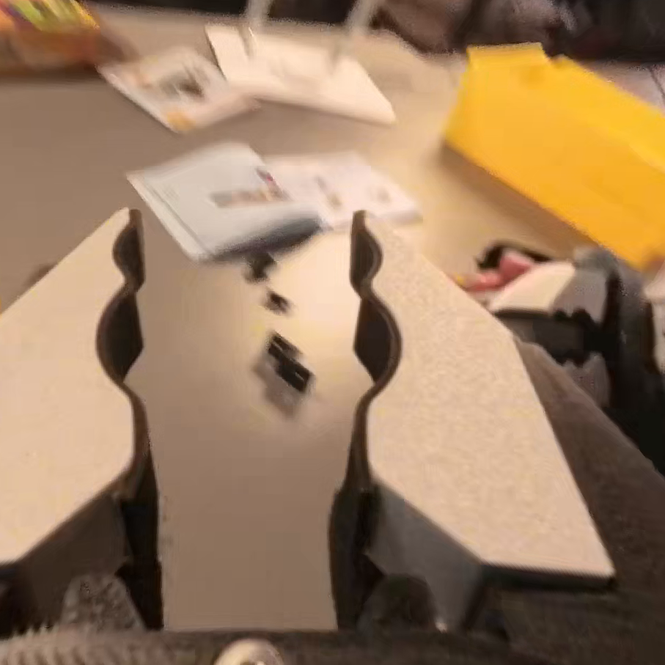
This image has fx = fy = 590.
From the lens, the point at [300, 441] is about 34.5 cm away.
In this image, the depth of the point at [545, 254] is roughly 61.6 cm.
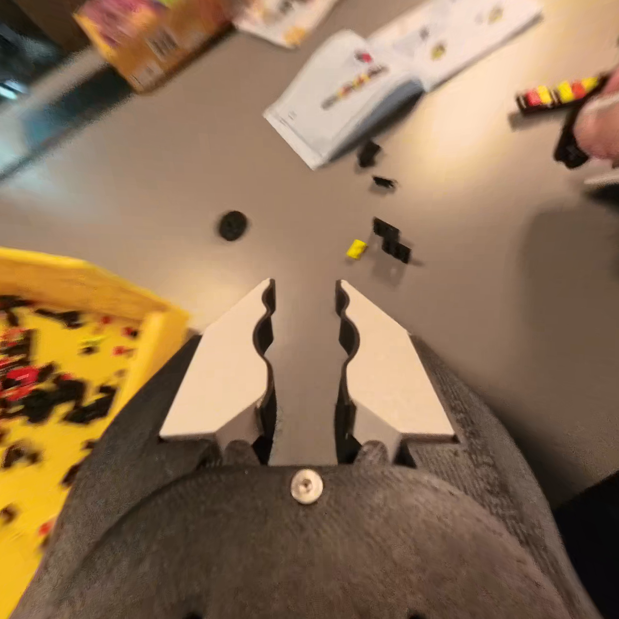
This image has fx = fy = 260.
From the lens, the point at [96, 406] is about 21.9 cm away.
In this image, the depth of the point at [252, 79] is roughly 31.2 cm.
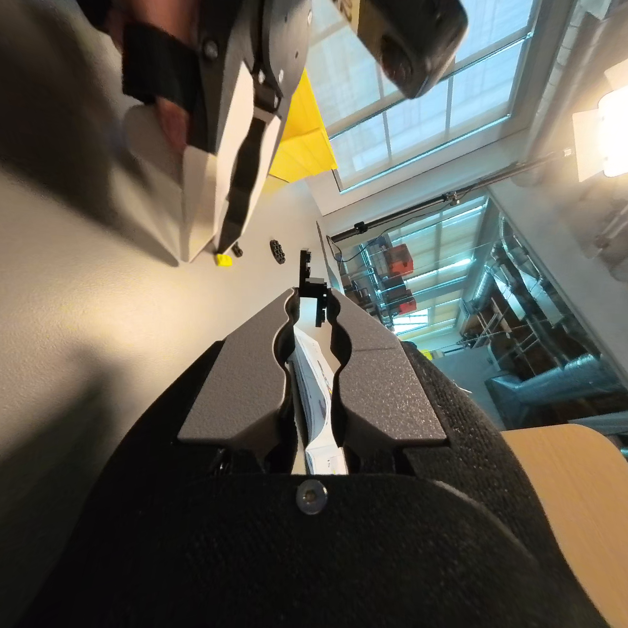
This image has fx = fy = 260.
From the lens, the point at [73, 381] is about 9.3 cm away.
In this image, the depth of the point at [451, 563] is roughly 4.2 cm.
